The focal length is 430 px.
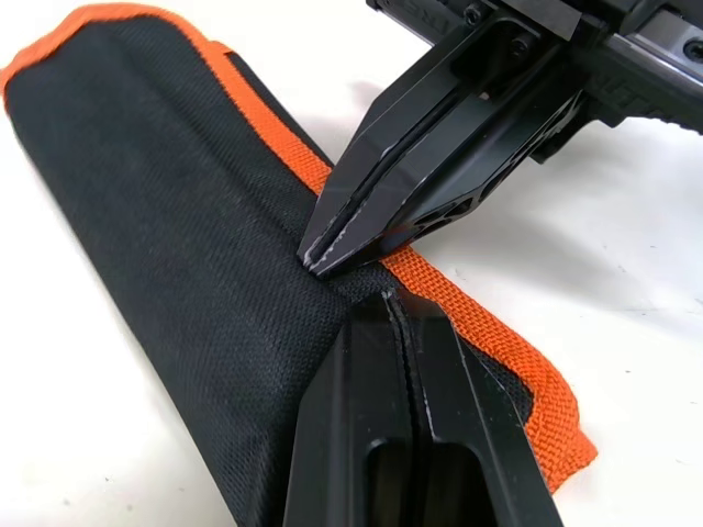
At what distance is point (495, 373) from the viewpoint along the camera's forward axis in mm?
94

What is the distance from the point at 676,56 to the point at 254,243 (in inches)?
3.79

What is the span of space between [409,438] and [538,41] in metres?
0.089

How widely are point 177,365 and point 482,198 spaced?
77 millimetres

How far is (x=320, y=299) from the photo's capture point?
9.6 centimetres

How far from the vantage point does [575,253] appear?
0.133m

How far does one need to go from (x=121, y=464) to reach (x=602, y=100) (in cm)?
14.0

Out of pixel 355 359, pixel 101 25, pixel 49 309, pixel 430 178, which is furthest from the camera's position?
pixel 101 25

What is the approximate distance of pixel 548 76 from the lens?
99mm

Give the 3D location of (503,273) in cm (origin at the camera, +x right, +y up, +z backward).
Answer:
(4.5, -0.4, -12.7)

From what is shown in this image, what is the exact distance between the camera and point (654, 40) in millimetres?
86

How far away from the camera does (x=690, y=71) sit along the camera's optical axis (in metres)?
0.084

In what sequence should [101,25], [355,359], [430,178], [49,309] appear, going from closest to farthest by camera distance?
[355,359], [430,178], [49,309], [101,25]

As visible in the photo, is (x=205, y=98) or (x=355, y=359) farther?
(x=205, y=98)

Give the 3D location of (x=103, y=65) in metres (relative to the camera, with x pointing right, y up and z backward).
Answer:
(-0.075, 0.060, -0.130)

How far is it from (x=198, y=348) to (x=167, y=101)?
7.5cm

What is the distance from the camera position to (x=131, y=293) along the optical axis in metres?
0.101

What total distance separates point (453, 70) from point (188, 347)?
85 millimetres

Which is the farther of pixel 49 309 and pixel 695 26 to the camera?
pixel 49 309

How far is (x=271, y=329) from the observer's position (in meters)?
0.090

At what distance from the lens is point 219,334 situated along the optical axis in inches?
3.59

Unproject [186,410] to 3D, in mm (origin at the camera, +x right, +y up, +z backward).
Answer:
(-34, -31, -89)

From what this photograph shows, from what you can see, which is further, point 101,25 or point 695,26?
point 101,25
